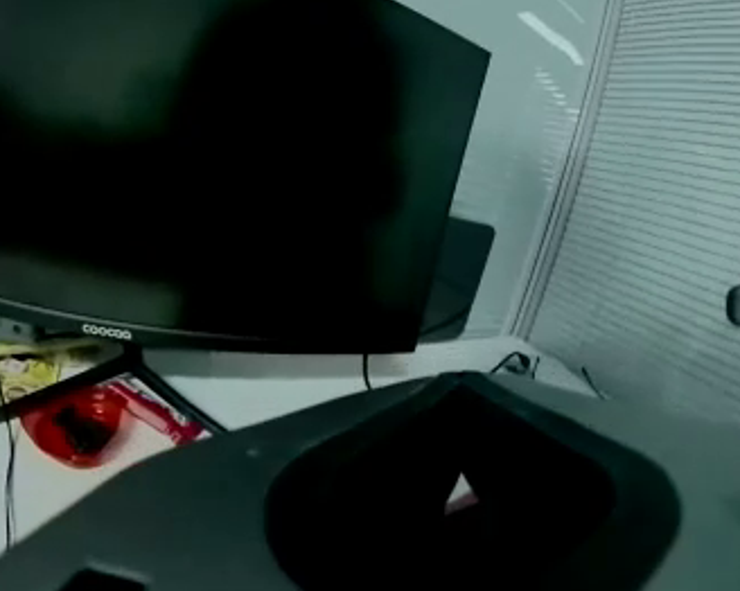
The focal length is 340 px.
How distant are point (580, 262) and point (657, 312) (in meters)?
0.21

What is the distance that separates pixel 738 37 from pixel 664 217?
42.4 centimetres

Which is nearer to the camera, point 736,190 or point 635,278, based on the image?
point 736,190

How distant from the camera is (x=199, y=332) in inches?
12.58

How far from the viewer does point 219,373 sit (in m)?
0.46

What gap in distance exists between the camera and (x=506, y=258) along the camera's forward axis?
2.304ft

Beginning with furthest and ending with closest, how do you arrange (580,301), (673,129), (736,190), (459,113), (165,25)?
1. (580,301)
2. (673,129)
3. (736,190)
4. (459,113)
5. (165,25)

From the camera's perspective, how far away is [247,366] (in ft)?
1.60

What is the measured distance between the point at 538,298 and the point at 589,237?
20.0cm

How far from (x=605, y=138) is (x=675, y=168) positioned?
0.18 metres

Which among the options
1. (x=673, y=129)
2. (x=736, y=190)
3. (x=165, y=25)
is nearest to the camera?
(x=165, y=25)

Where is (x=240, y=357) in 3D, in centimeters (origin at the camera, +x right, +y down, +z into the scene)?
(-18.4, 9.1, 49.9)

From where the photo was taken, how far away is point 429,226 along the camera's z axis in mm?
357

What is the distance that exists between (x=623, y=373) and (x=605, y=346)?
69mm

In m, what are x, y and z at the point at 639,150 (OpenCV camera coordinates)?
(0.564, -0.285, 0.526)

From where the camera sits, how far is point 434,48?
27.7 cm

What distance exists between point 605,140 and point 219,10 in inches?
30.61

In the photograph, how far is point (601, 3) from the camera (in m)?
0.50

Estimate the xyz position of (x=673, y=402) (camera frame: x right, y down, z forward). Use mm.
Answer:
(552, 243, 501)

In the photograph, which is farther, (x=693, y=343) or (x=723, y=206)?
(x=693, y=343)

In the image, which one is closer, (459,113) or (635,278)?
(459,113)

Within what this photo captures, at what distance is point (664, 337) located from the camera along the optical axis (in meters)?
0.52

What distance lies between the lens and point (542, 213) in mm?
691
